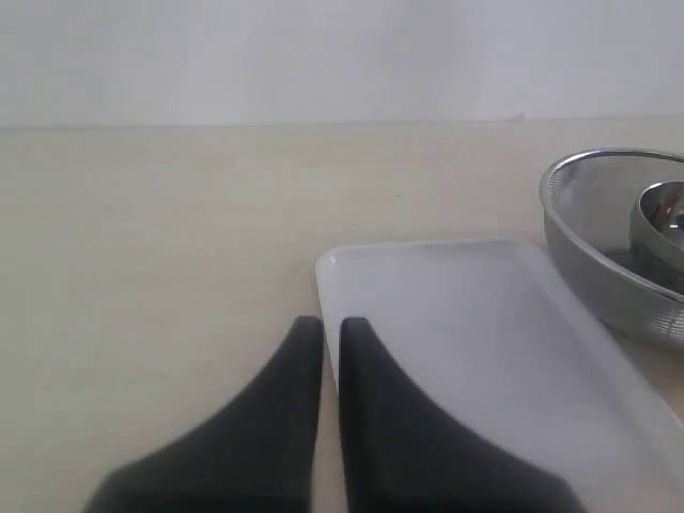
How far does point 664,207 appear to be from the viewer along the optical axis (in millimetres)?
426

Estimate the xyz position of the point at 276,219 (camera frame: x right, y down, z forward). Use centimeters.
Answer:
(-6.0, -1.2, 49.4)

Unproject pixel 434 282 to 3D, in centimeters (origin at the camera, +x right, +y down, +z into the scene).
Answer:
(7.6, 4.0, 42.2)

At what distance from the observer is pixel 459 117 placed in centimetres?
70.7

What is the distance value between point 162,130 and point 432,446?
0.65 m

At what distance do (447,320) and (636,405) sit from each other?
0.13 meters

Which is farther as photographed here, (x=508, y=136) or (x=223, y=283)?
(x=508, y=136)

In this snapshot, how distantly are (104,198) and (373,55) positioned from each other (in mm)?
349

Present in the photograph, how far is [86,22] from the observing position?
0.58 m

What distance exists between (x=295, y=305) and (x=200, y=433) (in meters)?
0.33

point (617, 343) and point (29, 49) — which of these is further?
point (29, 49)

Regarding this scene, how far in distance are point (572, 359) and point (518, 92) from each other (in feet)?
1.43

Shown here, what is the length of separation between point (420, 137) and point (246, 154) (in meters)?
0.22

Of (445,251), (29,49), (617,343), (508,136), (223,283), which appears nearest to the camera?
(617,343)

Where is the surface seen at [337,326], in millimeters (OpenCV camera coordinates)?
(-2, 68, 378)

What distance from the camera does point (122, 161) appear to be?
579 millimetres

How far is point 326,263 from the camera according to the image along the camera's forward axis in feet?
1.44

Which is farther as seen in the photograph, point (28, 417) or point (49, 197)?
point (49, 197)

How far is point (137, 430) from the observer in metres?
0.30

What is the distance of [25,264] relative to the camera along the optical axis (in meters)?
0.42

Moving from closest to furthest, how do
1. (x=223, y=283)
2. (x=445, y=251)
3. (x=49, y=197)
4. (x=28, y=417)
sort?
(x=28, y=417)
(x=223, y=283)
(x=445, y=251)
(x=49, y=197)

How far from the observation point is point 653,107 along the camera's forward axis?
0.73 m

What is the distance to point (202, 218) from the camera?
49.1 cm
